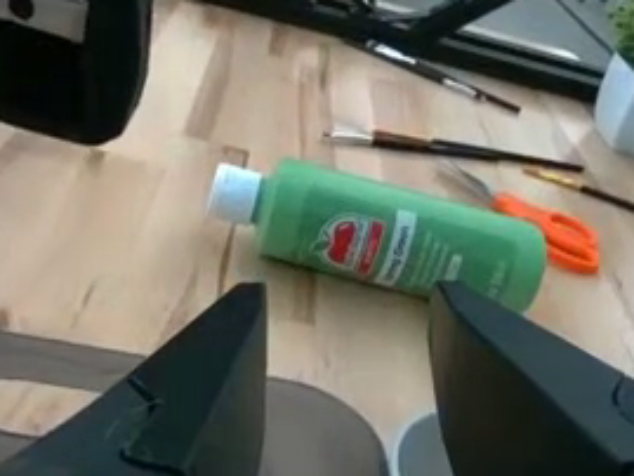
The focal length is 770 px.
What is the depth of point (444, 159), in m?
0.543
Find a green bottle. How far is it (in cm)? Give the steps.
Position in the image: (364, 229)
Endpoints: (213, 190), (541, 277)
Apparent size = sqrt((541 - 213)**2 + (277 - 190)**2) = 339 px
Physical size ~ 16.0 cm
Depth = focal length * physical size / apparent size = 770 * 16.0 / 339 = 36.3 cm
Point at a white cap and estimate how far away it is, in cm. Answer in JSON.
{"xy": [239, 182], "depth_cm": 36.7}
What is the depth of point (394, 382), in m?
0.324
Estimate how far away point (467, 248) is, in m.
0.355
